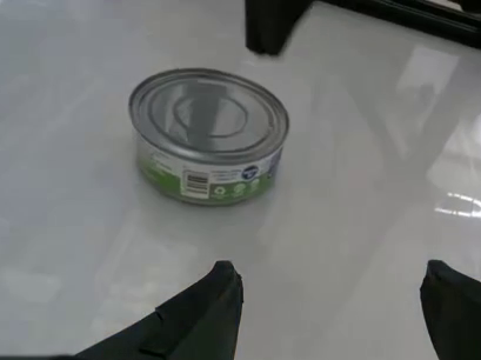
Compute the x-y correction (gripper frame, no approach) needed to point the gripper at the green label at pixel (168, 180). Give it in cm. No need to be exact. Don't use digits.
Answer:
Seven centimetres to the left; one centimetre up.
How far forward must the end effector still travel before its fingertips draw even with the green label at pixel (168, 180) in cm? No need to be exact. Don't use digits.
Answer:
Nine centimetres.
